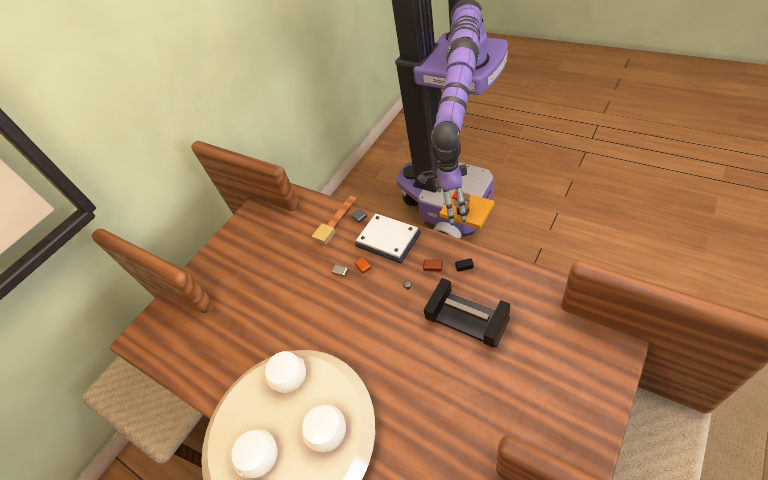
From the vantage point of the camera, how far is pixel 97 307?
175.7cm

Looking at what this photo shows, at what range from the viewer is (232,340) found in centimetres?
140.7

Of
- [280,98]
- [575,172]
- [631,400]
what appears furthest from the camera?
[575,172]

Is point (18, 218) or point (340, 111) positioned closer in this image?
point (18, 218)

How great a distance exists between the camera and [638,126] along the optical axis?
9.075 ft

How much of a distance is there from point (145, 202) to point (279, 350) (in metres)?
0.90

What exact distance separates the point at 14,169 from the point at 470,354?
57.69 inches

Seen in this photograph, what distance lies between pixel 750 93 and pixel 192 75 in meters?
3.16

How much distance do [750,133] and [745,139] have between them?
63mm

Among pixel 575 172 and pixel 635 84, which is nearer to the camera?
pixel 575 172

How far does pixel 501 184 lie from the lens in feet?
8.73

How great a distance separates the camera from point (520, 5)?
3.43 m

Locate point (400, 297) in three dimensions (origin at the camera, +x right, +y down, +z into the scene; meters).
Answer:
(0.051, 0.177, 1.401)

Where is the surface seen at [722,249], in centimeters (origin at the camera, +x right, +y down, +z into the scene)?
(160.6, 4.5, 216.3)

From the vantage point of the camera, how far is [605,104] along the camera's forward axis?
294.0cm

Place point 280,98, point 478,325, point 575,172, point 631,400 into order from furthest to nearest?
point 575,172
point 280,98
point 478,325
point 631,400

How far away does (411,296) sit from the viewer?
55.00 inches

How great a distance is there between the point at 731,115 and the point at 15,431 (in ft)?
12.50

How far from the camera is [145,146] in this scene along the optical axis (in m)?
1.72

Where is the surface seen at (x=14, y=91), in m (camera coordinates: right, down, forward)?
(-1.075, -0.432, 1.325)

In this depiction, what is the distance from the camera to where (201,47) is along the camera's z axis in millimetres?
1795

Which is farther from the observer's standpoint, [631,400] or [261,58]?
[261,58]

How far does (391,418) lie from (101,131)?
135.4 centimetres
